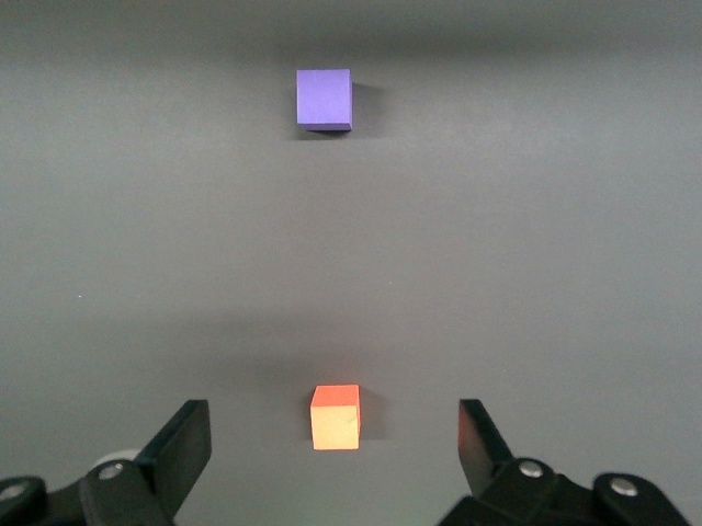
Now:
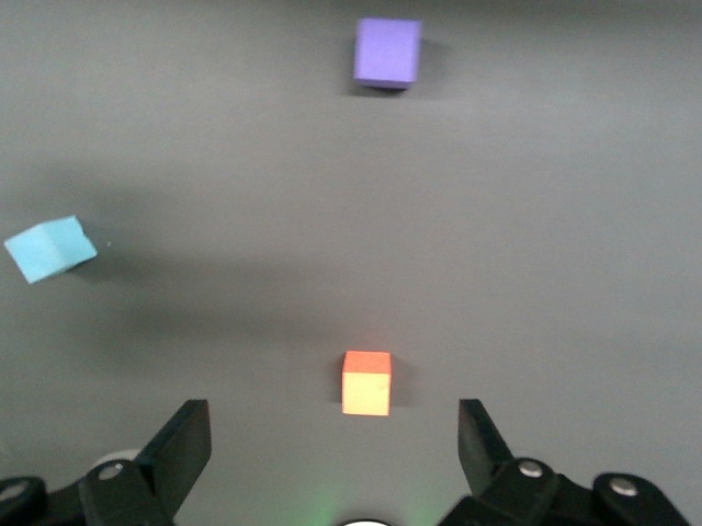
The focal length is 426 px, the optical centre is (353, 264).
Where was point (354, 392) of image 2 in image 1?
[323, 427]
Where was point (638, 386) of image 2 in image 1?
[611, 402]
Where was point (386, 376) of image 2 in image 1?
[354, 408]
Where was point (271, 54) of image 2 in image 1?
[222, 108]
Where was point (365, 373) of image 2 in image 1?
[333, 406]
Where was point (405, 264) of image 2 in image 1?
[364, 295]
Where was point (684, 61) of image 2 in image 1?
[604, 87]
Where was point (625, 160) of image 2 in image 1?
[564, 180]
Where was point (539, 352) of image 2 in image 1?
[505, 374]
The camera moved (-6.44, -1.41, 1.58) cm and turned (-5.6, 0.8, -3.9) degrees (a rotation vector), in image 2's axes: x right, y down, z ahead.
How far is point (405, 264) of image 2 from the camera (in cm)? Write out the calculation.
Match in image 1: (364, 295)
Lens distortion: small
Corrected for the turn = (364, 295) rotated by (5.6, -0.8, 3.9) degrees = (357, 254)
Shift in x = 357 − 405 = -48 px
Pixels from centre = 357 − 353 = 4 px
Depth = (focal length × move right − pixels from centre × move ahead) / shift = (426 × (-6.44) − 4 × 1.58) / (-48) = (-2743.44 − 6.32) / (-48) = -2749.76 / (-48) = 57.3 cm
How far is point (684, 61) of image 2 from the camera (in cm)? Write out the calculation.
Match in image 1: (604, 87)
Lens distortion: small
Corrected for the turn = (604, 87) rotated by (5.6, -0.8, 3.9) degrees = (620, 56)
Shift in x = 620 − 684 = -64 px
Pixels from centre = 620 − 353 = 267 px
Depth = (focal length × move right − pixels from centre × move ahead) / shift = (426 × (-6.44) − 267 × 1.58) / (-64) = (-2743.44 − 421.86) / (-64) = -3165.3 / (-64) = 49.5 cm
